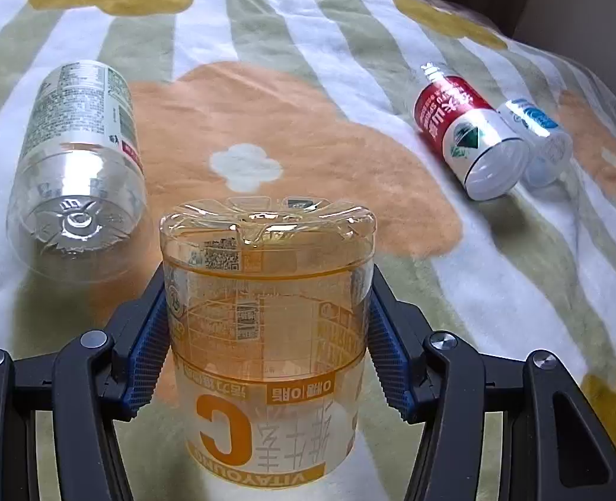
The camera sees the cup located at [267, 266] at a depth of 8.1 centimeters.
Relative to the camera, the surface at [462, 291] sits at a depth of 19.5 centimeters.
Of the surface at [209, 20] and the surface at [256, 452], the one in front from the camera's view is the surface at [256, 452].
Weighing the surface at [195, 69] against the striped flower blanket located at [329, 52] for camera distance, the nearer is the surface at [195, 69].
The camera's distance to the surface at [236, 440] comes out to 8.7 centimeters.
Straight-line distance, the striped flower blanket located at [329, 52] to the cup located at [267, 266]: 36.0 centimeters.
Measured in 3D, the distance from the surface at [114, 169] to the surface at [195, 69] is 20.0 centimeters.
The distance between the lens and the surface at [114, 169] is 12.8 centimeters.
